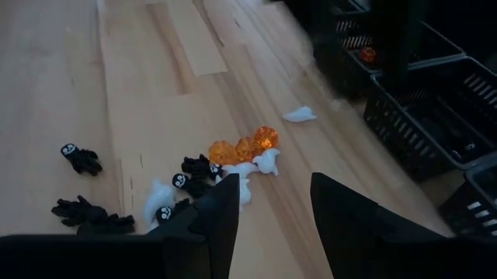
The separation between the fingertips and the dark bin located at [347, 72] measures 21.4 centimetres.
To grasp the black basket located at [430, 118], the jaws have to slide right.
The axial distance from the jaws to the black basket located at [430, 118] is 19.7 centimetres.
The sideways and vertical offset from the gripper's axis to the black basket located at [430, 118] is 20.6 centimetres right and 2.6 centimetres down.
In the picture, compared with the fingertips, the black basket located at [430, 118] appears higher.
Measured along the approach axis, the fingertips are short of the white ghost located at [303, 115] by 16.2 centimetres.
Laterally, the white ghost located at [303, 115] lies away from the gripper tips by 4.3 centimetres right.
